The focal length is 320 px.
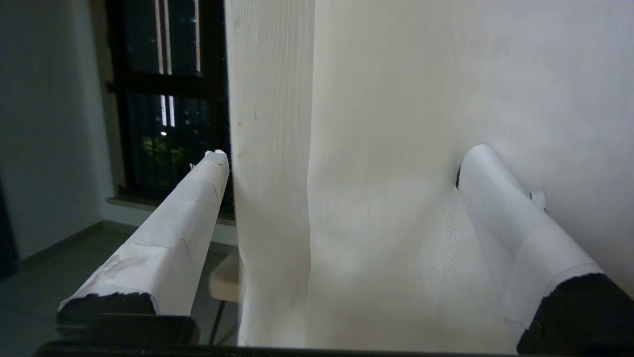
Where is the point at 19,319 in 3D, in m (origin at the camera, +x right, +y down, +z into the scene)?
(-1.476, 0.694, 1.562)

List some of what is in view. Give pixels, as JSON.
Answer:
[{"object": "cream-beige pleated fabric curtains", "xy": [396, 149]}]

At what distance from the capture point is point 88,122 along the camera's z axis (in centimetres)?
210.8

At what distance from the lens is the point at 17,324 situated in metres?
1.537

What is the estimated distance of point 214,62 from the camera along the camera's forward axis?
2010 millimetres

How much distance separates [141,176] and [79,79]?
75.0 cm

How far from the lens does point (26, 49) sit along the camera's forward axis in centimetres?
171.3

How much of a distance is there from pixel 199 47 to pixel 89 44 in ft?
2.277

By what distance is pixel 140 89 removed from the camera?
7.047 ft

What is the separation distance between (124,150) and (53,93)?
531 millimetres

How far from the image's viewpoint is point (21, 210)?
1.787m

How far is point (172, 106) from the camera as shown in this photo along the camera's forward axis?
2154 millimetres

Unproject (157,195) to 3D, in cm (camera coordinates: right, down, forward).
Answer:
(-118.9, 11.8, 235.8)

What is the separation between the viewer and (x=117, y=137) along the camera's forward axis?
7.235 feet

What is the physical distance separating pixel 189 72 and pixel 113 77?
1.770 feet
